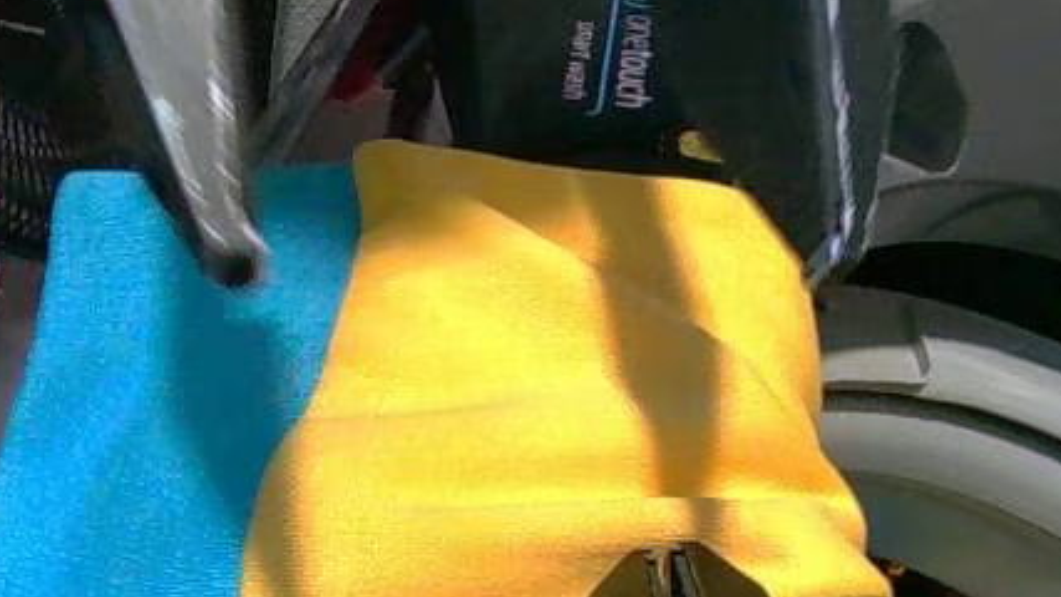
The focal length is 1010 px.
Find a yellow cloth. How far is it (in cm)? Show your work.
Location: (570, 381)
Opposite edges: (286, 437), (816, 437)
Size in the image = 816 − 286 = 530 px
True size ≈ 7.3 cm
Distance from the camera = focal length × true size / size in the image = 1010 × 7.3 / 530 = 13.9 cm
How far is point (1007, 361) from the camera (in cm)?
32.6
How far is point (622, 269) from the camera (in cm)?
15.2
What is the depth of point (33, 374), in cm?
14.8
